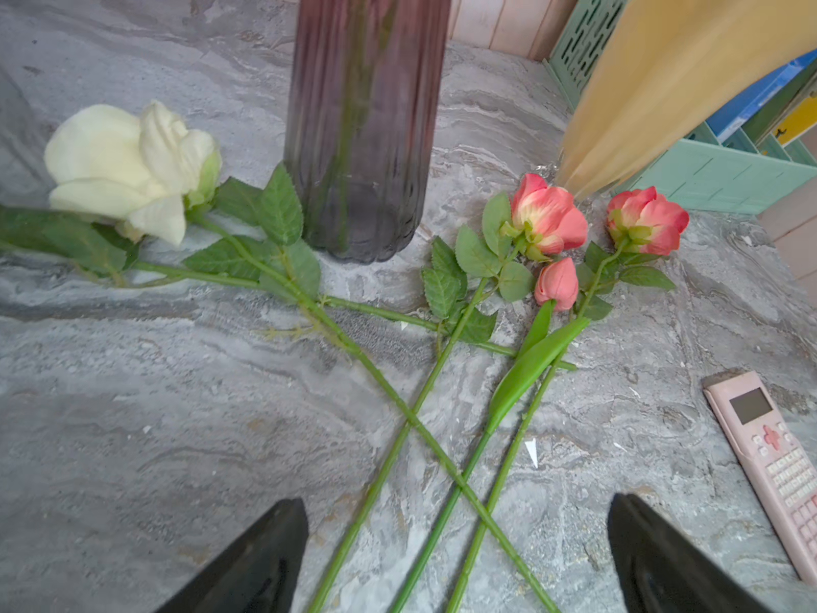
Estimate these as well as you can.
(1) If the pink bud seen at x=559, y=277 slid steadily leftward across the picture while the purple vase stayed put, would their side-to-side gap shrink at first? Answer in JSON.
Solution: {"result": "yes"}
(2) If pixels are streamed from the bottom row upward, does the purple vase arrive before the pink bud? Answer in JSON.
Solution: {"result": "no"}
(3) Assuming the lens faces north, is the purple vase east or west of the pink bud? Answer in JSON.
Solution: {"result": "west"}
